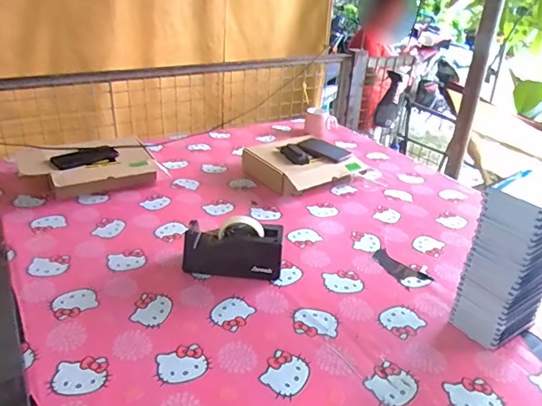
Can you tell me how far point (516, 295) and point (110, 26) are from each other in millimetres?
1597

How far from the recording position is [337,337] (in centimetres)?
81.0

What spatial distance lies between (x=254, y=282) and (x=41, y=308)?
1.294 feet

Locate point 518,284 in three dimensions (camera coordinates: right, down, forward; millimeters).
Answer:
(394, 131, 735)

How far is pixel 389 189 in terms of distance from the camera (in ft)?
4.388

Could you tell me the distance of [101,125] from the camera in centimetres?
156.9

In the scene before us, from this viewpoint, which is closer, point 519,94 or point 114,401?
point 114,401

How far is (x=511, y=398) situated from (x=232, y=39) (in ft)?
5.805

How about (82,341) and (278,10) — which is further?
(278,10)

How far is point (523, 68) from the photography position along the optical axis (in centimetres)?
248.9

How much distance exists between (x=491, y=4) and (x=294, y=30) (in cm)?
95.7

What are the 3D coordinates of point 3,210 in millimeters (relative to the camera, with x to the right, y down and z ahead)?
(-686, 18, 1183)

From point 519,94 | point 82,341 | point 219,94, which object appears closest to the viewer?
point 82,341

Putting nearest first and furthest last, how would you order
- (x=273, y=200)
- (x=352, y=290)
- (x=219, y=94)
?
1. (x=352, y=290)
2. (x=273, y=200)
3. (x=219, y=94)

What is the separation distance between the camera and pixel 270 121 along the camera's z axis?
185.7 centimetres

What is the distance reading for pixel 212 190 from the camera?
1.290 metres

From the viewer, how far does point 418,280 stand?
970mm

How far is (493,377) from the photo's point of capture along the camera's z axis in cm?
74.9

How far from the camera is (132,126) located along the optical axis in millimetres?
1631

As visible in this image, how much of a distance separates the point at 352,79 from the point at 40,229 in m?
1.396

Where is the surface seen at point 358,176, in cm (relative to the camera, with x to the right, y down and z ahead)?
(26.2, -8.0, 137.3)

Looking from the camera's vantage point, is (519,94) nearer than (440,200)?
No

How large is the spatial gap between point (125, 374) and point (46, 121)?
44.14 inches
